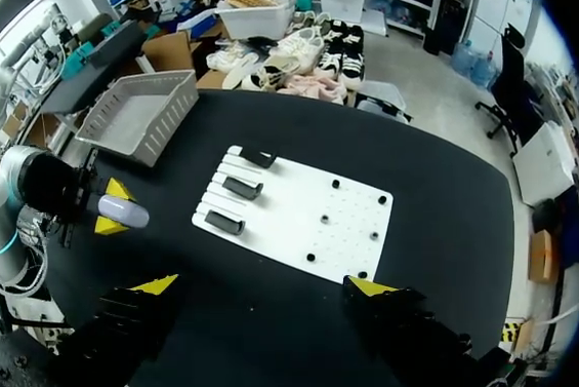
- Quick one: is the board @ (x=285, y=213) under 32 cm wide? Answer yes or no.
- Yes
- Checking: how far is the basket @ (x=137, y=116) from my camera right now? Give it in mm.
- It's roughly 508 mm from the lens.
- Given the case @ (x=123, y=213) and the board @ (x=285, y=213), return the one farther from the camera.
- It's the board.
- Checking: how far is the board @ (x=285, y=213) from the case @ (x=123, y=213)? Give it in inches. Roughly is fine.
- Roughly 9 in in a straight line.
